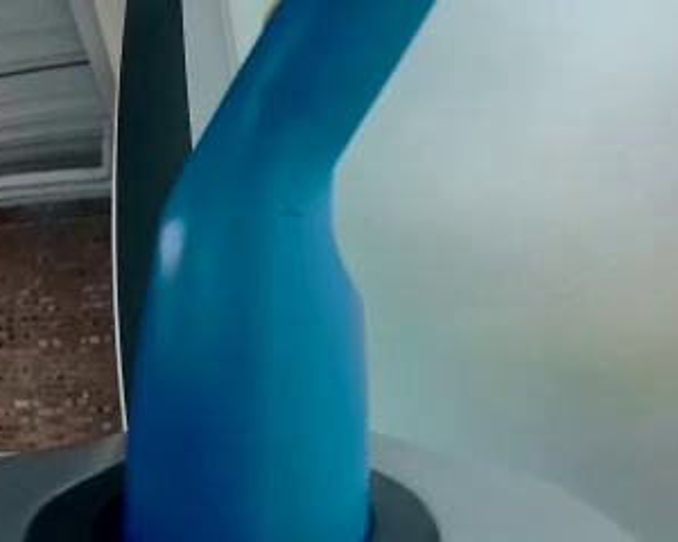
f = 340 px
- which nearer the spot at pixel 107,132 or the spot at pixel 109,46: spot at pixel 109,46
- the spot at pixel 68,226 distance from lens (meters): 1.82
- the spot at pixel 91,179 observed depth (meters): 1.62
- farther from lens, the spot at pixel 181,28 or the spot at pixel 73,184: spot at pixel 73,184
